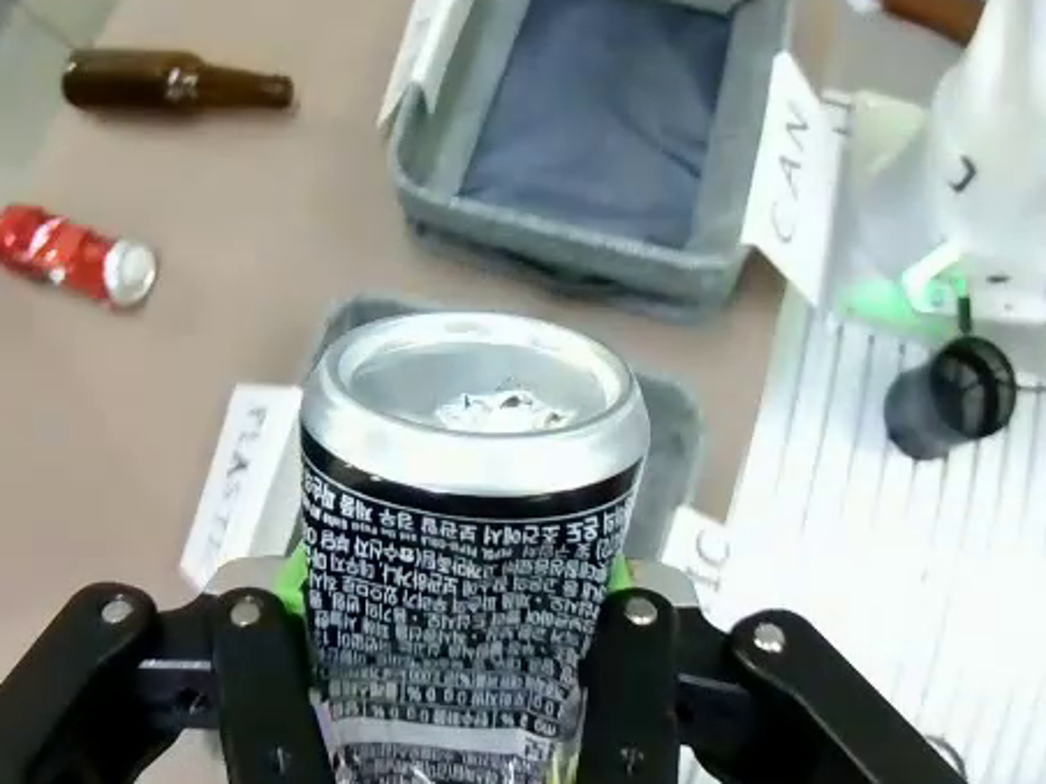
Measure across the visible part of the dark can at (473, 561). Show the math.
Real size ≈ 4.0 cm
Endpoints: (307, 557), (615, 565)
Size in the image = √((615 − 307)² + (565 − 557)²) = 308 px
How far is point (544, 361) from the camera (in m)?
0.12
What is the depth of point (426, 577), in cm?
10.1
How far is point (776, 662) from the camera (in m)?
0.10
